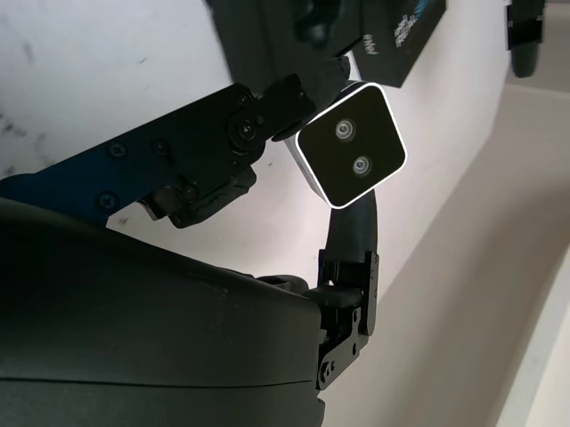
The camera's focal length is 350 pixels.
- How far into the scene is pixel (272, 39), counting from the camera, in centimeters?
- 15.8 cm
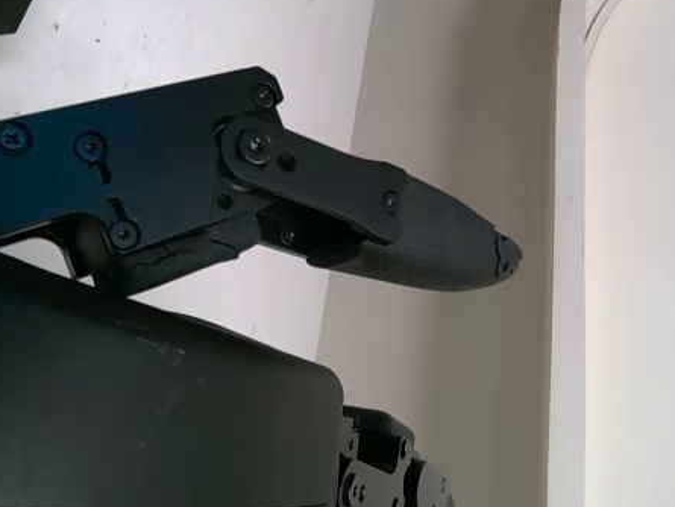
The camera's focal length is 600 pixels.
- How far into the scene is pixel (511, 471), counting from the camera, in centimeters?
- 71.4 cm
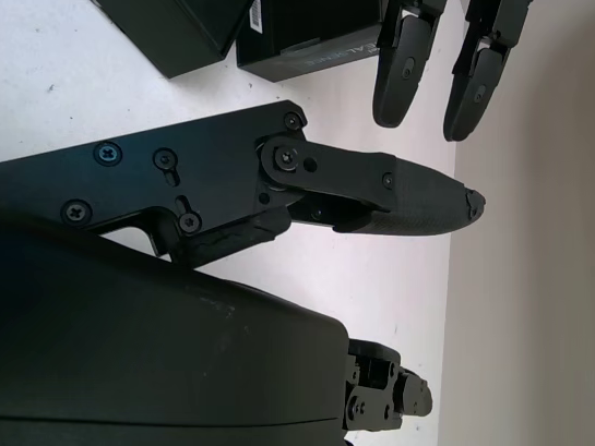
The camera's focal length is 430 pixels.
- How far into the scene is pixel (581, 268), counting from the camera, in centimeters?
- 68.2 cm
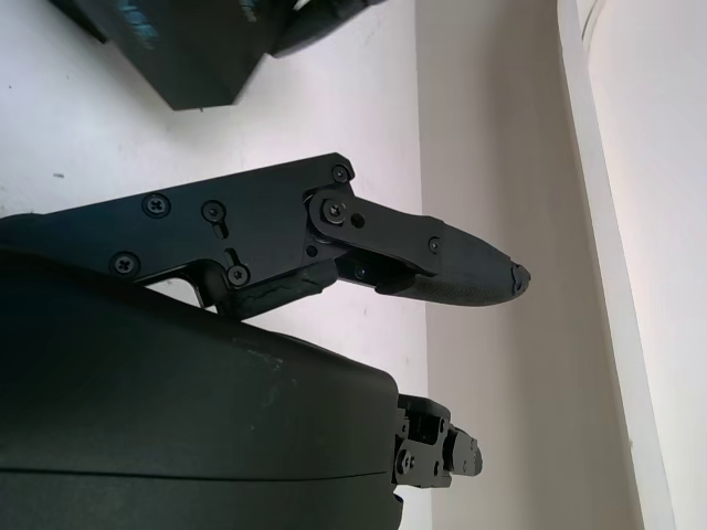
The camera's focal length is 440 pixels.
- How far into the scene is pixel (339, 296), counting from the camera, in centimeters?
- 41.7 cm
